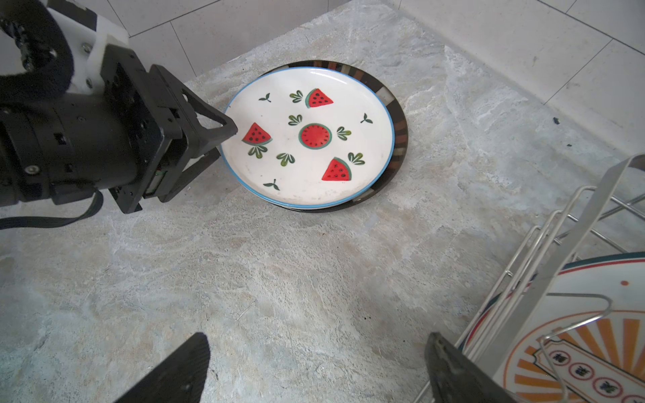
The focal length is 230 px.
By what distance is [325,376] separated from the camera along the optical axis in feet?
0.67

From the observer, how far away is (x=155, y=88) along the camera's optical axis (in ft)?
0.50

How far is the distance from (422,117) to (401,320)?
0.837 feet

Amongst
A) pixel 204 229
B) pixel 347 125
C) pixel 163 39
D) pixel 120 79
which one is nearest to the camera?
pixel 120 79

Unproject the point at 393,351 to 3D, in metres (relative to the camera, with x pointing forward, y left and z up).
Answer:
(0.209, -0.077, -0.117)

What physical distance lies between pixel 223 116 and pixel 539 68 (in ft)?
1.48

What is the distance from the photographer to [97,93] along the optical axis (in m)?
0.16

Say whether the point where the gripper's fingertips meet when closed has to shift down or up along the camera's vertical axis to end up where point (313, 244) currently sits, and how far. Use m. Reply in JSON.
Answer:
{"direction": "up", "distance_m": 0.022}

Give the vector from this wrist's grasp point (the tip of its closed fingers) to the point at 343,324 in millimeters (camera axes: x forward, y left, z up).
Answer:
(124, -33, -46)

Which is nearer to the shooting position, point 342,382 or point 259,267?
point 342,382

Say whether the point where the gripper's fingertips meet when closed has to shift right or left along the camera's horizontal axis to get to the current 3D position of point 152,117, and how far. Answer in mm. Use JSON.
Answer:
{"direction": "left", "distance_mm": 96}

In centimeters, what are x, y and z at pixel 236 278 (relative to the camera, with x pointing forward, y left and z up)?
(23.6, 7.7, -5.9)

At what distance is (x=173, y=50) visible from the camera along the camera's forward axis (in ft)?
1.21

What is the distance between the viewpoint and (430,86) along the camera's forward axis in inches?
13.39

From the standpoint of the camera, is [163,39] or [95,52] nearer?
[95,52]

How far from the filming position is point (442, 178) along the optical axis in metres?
0.28

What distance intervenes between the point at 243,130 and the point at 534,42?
0.43 m

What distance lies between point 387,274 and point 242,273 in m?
0.15

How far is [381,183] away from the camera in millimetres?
246

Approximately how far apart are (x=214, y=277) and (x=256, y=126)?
0.580 feet

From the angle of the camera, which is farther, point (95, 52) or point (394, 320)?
point (394, 320)

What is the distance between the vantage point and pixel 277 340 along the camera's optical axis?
0.21 m

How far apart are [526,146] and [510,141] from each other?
20 millimetres

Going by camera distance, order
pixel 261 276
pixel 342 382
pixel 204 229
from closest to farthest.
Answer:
pixel 342 382, pixel 261 276, pixel 204 229

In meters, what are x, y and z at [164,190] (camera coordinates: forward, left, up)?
(0.195, 0.126, 0.021)

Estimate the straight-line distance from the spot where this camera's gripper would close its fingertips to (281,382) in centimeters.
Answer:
14.0

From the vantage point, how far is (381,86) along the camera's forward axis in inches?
11.95
